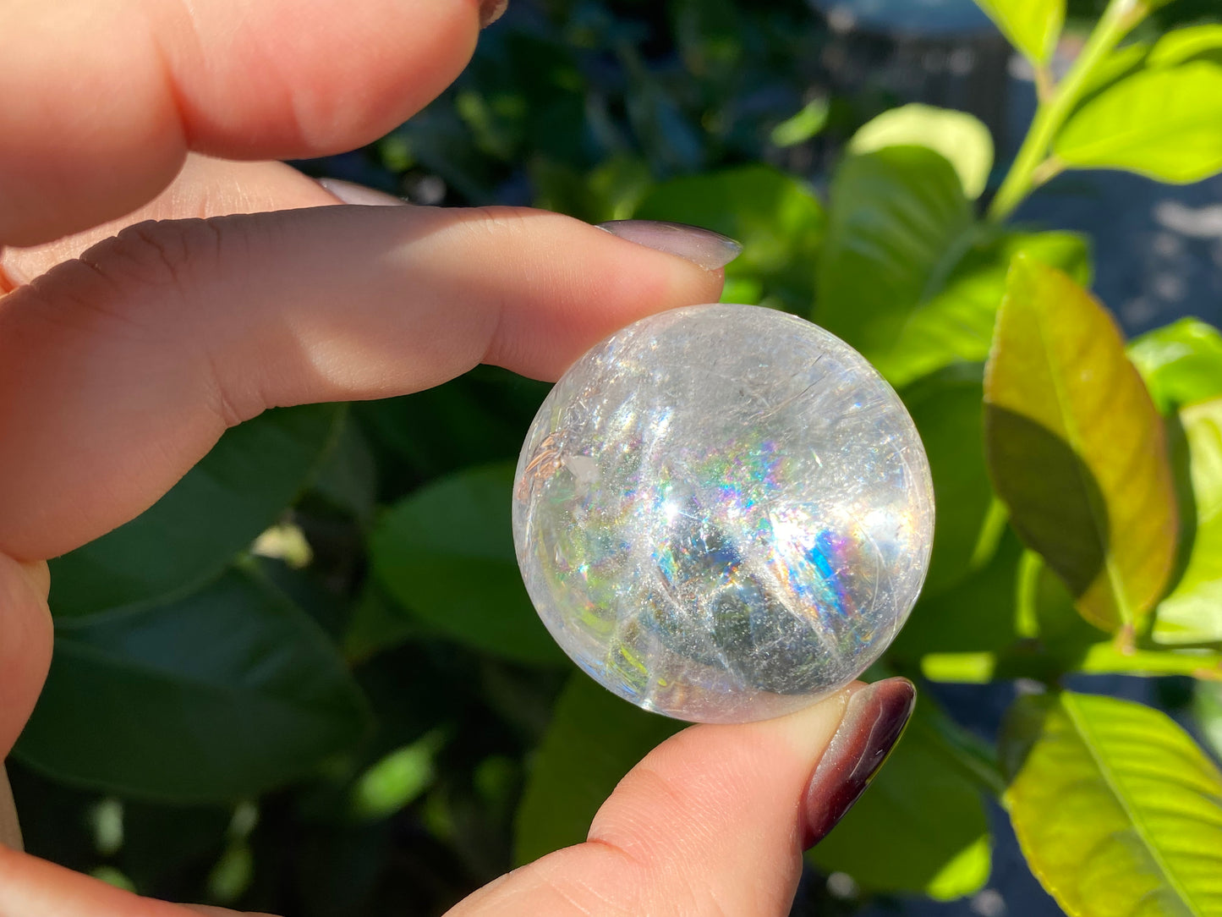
[INFO] true distance the clear quartz sphere at [722, 513] to the spot at [251, 765]: 9.2 centimeters.
[INFO] farther one between the spot at [251, 765] and the clear quartz sphere: The spot at [251, 765].
[INFO] depth of the spot at [106, 688]: 18.3 centimeters.
[INFO] distance from the spot at [106, 688] to the spot at [470, 347]: 7.3 centimeters.
[INFO] less depth (the spot at [470, 347] vs the spot at [846, 422]): The spot at [846, 422].
